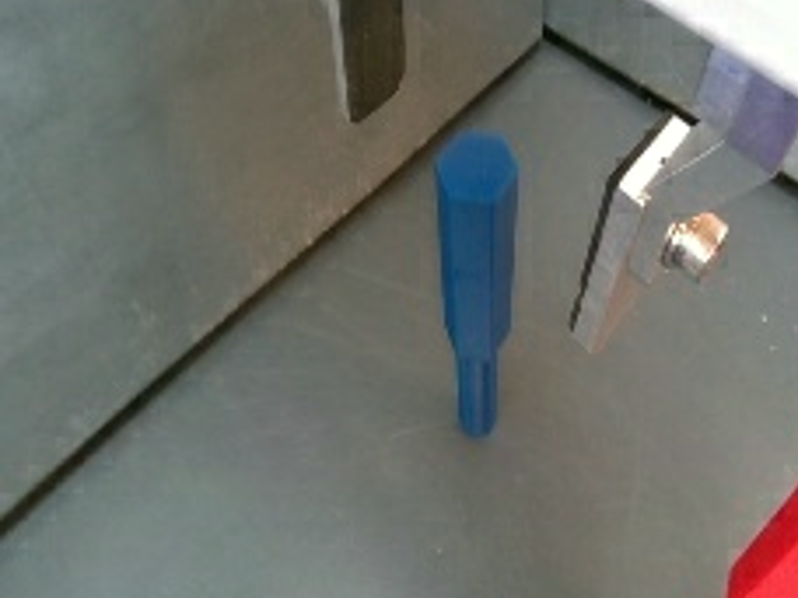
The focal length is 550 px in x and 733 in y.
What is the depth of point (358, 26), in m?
0.118
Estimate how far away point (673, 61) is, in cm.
30.5
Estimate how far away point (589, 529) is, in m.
0.200
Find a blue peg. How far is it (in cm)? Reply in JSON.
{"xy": [477, 173], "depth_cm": 14.5}
